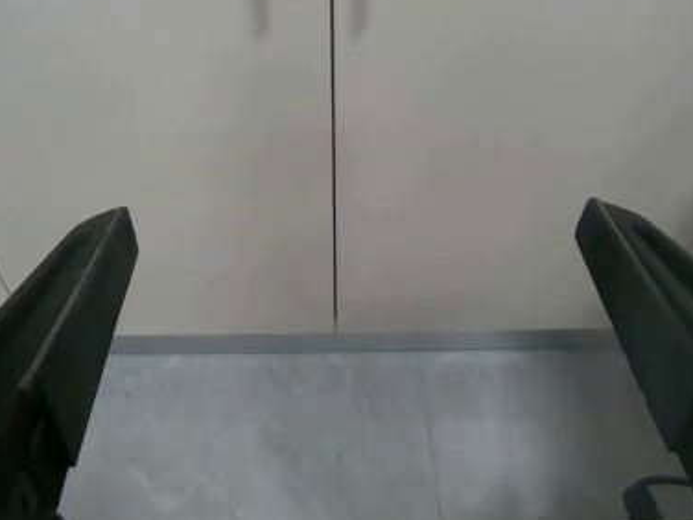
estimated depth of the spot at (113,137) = 54.1cm
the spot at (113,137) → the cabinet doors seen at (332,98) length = 20.7cm
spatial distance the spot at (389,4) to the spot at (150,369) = 58.6cm
